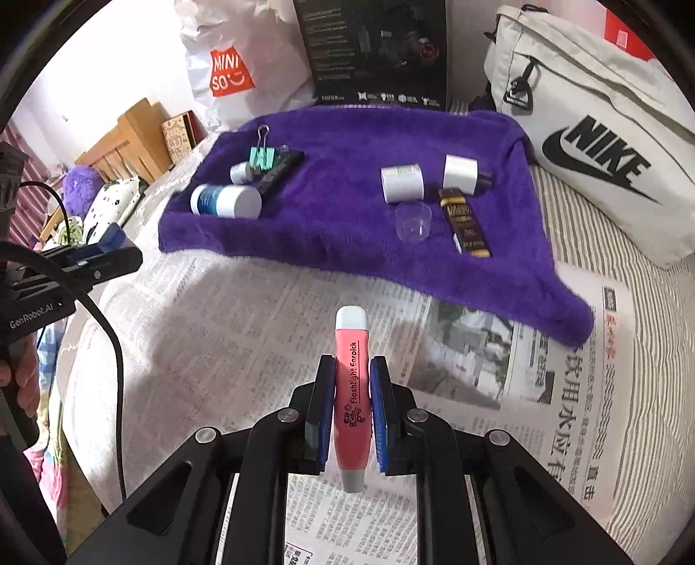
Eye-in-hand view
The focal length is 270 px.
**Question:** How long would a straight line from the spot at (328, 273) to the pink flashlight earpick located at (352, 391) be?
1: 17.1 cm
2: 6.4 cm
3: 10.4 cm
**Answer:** 3

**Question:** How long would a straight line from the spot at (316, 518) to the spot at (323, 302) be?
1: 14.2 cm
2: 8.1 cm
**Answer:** 1

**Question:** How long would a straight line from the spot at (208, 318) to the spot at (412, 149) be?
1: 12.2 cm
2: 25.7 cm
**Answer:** 2

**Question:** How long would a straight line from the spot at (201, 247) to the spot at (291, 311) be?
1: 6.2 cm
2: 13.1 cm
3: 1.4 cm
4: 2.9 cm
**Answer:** 2

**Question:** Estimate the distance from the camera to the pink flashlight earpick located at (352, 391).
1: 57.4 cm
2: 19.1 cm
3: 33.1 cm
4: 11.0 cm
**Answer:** 4

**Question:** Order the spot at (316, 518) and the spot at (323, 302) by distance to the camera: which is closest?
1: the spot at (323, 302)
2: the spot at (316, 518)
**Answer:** 2

